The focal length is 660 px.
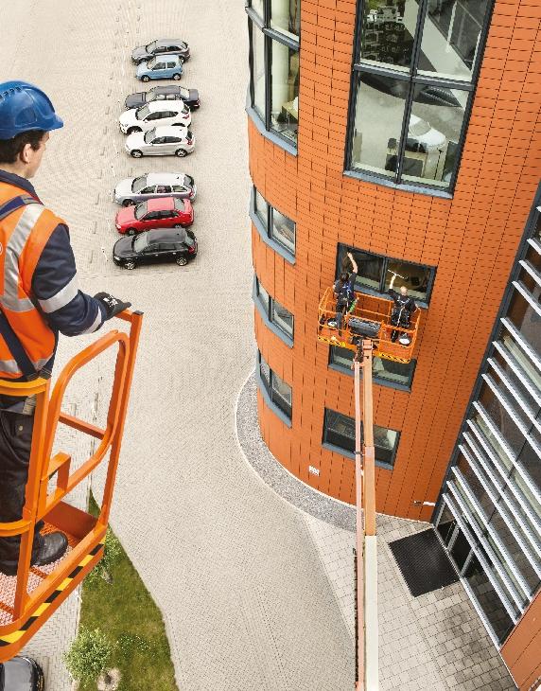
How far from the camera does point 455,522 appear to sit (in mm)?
19516

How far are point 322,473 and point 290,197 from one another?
960cm

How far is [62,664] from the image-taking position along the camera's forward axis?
18188 mm

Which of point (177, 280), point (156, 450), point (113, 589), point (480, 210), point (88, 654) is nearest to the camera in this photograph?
point (480, 210)

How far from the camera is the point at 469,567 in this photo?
748 inches

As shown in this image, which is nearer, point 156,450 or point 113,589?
point 113,589

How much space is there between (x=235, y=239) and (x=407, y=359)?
18.0 meters

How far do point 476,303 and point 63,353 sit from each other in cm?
1749

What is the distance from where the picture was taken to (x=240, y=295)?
28.6 metres

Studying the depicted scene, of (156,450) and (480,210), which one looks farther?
(156,450)

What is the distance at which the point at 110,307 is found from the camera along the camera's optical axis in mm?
8133

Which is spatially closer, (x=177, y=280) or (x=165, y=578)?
(x=165, y=578)

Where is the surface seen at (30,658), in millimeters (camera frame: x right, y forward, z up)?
(-6572, 18203, -8568)

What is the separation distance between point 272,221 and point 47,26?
4001 centimetres

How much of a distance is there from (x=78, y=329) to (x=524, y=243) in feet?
28.5

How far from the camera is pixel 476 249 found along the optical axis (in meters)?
12.9

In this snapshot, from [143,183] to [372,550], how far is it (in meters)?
27.1

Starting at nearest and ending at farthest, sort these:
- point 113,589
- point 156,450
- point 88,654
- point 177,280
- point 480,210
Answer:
point 480,210, point 88,654, point 113,589, point 156,450, point 177,280

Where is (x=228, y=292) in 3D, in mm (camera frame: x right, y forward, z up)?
(-1816, 28656, 2265)

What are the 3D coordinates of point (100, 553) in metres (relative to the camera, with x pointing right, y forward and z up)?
(-2.76, 10.80, -3.38)

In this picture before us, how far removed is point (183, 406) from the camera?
24.4 metres

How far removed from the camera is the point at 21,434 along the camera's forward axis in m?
8.09

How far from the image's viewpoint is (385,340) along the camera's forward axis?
47.2ft
